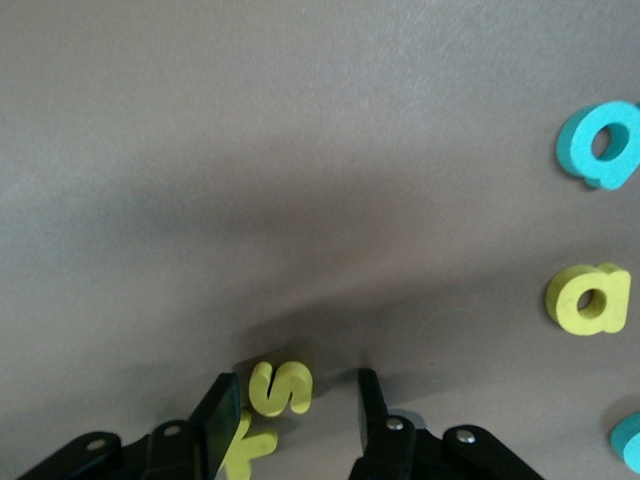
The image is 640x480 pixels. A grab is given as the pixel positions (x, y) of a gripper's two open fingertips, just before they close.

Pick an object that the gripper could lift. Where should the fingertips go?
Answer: [[218, 401], [348, 368]]

